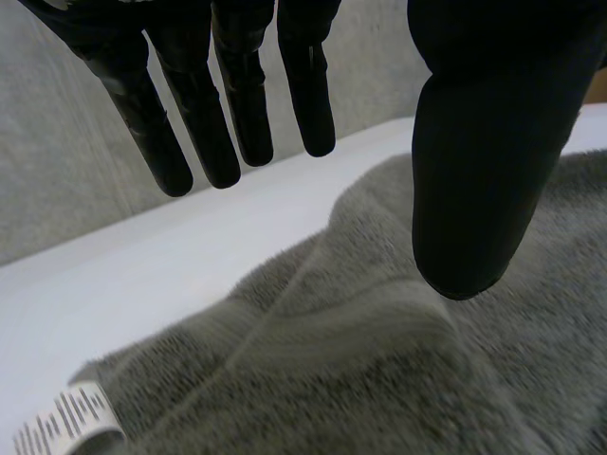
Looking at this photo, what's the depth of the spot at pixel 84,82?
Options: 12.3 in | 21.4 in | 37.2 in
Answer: 21.4 in
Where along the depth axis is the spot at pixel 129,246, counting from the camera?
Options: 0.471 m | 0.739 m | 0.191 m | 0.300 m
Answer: 0.471 m
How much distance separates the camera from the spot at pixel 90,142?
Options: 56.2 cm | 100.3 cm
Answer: 56.2 cm
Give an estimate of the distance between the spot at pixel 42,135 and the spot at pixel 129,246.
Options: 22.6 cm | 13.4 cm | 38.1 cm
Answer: 22.6 cm
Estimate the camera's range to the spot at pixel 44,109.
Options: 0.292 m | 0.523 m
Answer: 0.523 m
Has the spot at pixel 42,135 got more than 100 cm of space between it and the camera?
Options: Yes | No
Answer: No
